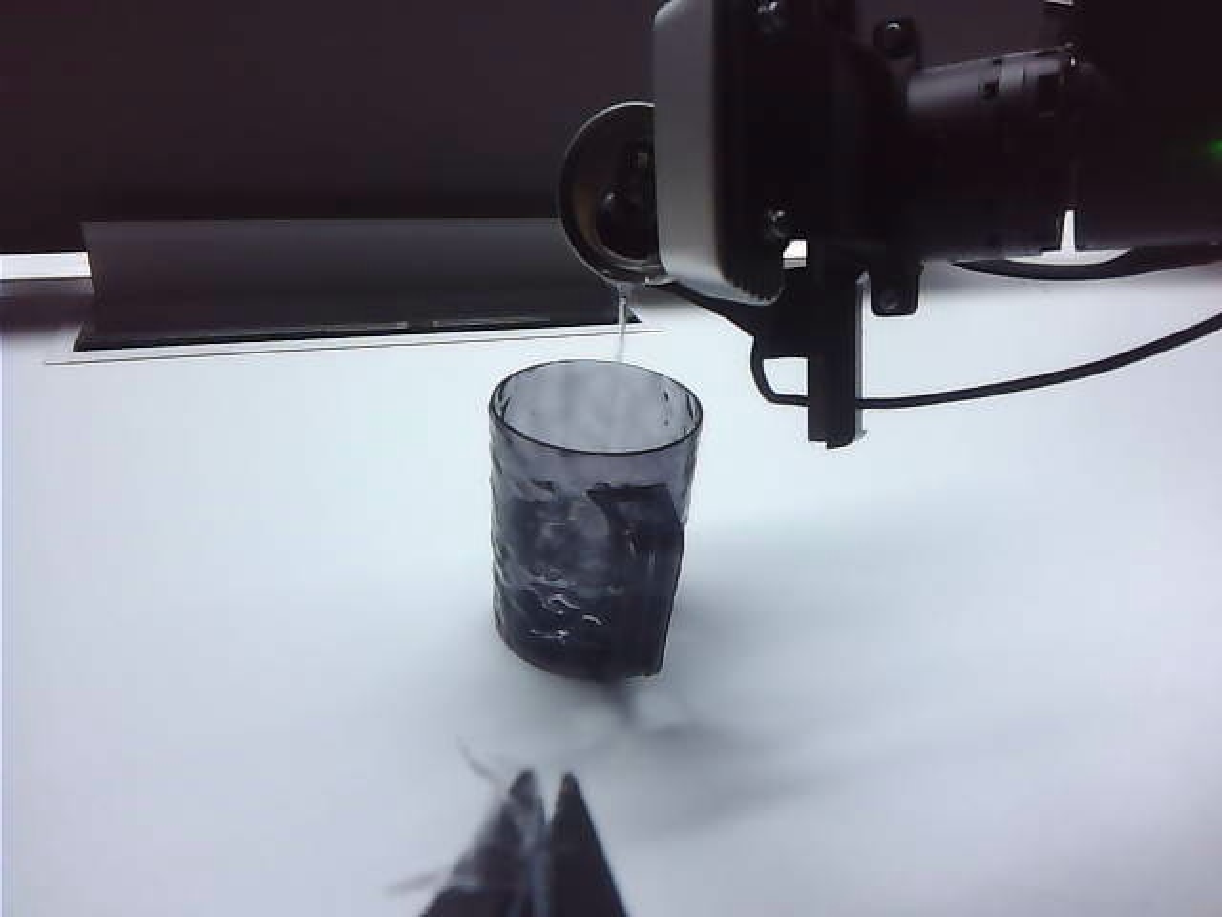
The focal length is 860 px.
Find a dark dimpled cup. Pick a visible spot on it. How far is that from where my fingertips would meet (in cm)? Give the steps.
Where the fingertips would meet: pixel (542, 808), depth ~ 9.5 cm
Dark dimpled cup: pixel (596, 438), depth ~ 35.4 cm
Ahead = object depth - fingertip depth = 35.4 - 9.5 = 25.9 cm
Right of the fingertips ~ -0.3 cm
Down from the fingertips ~ -4.7 cm
Straight-line distance = sqrt(ahead**2 + right**2 + down**2) = sqrt(25.9**2 + (-0.3)**2 + (-4.7)**2) = 26.3 cm
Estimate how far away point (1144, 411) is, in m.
0.580
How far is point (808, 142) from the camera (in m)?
0.213
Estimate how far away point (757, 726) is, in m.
0.310
